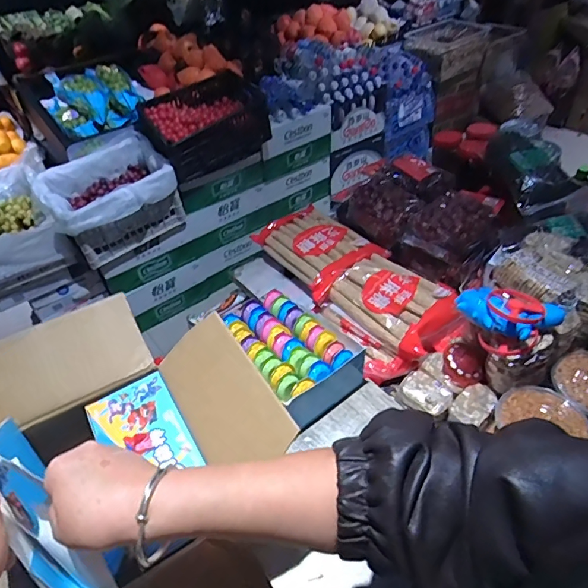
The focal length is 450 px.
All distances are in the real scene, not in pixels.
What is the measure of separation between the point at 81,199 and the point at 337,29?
157.5 centimetres

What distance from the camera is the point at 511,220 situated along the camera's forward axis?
0.96 meters

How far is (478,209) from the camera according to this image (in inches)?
35.71

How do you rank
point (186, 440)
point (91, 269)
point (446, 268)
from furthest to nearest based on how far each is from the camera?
1. point (91, 269)
2. point (446, 268)
3. point (186, 440)

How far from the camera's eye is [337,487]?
1.032 ft

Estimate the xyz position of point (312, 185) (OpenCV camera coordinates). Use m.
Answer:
(0.094, -0.550, 2.287)

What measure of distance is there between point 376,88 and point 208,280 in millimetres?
1317

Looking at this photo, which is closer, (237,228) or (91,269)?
(91,269)

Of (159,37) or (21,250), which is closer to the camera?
(21,250)

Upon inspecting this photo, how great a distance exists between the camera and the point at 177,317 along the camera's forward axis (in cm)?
201.9

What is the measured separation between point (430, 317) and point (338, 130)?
172.7 centimetres

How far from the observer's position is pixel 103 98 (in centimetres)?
170.2

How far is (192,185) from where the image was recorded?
5.862 feet

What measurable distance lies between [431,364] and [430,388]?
0.140 feet

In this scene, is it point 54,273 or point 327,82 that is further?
point 327,82

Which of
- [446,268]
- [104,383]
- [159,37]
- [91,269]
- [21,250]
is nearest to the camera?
[104,383]

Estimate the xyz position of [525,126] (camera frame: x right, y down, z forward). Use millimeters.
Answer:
(555, -401, 1086)

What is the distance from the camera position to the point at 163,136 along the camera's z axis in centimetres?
162.1

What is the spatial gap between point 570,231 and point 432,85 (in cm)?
209.7

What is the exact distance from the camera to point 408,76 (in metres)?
2.49

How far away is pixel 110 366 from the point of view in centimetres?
55.2

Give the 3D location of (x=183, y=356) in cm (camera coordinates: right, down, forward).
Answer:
(-13.2, 7.5, 54.1)

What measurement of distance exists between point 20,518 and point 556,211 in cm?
98.2
